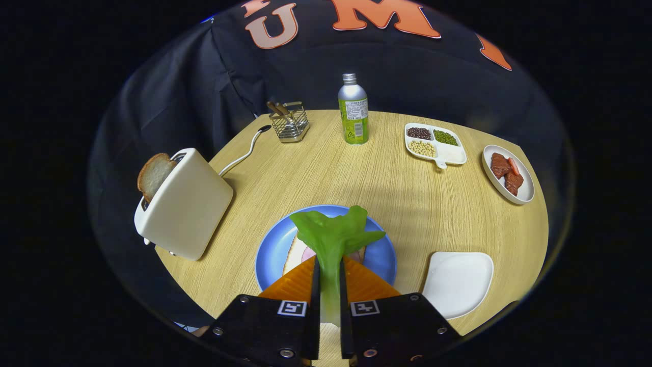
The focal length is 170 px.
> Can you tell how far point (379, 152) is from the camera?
Looks like 37 centimeters.
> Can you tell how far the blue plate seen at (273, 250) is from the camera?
Looks like 24 centimeters.
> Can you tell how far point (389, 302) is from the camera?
Looks like 6 centimeters.
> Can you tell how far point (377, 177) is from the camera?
Looks like 32 centimeters.
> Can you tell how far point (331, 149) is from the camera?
Looks like 41 centimeters.
